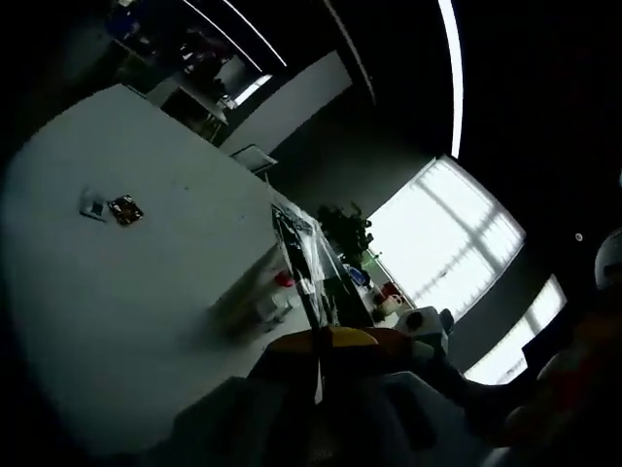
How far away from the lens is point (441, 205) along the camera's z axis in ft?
7.568

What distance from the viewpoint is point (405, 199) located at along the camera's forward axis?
2566 mm

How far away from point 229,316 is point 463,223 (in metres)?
2.728

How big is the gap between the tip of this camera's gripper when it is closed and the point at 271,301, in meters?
0.167

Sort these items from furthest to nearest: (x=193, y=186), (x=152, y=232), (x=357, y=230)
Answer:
(x=357, y=230) > (x=193, y=186) > (x=152, y=232)

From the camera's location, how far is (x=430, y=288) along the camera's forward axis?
6.956ft

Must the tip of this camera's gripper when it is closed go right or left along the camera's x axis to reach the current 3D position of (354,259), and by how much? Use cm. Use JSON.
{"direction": "right", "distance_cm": 22.7}

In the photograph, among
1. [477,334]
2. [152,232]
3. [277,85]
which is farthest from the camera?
[277,85]

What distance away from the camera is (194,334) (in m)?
0.240

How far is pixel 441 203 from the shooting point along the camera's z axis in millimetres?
2314

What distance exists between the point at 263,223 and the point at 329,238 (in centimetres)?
42.4

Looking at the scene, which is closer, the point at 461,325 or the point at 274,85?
the point at 461,325

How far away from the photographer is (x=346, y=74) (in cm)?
249.2

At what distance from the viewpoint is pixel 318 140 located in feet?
10.791

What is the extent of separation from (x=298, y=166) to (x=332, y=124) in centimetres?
100.3

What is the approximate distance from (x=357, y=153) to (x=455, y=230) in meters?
1.818

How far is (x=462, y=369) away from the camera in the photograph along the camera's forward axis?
153.8cm

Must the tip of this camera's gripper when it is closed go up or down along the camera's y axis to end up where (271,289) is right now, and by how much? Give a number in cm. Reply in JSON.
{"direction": "down", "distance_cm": 4.1}

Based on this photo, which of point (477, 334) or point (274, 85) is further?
point (274, 85)

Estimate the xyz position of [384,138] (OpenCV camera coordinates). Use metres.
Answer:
(1.078, -1.457, 2.829)

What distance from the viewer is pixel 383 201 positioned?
2.634 metres

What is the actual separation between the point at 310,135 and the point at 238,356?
3.642 m

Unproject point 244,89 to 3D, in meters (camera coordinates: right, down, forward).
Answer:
(-2.038, -4.102, 4.619)

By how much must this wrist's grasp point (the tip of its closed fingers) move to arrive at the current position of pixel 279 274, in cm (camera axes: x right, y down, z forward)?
(-5.5, 1.7, 19.7)

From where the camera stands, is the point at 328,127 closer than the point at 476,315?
No

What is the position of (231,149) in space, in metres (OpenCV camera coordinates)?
(-1.197, -1.193, 2.609)

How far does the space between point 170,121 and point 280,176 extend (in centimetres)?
279.4
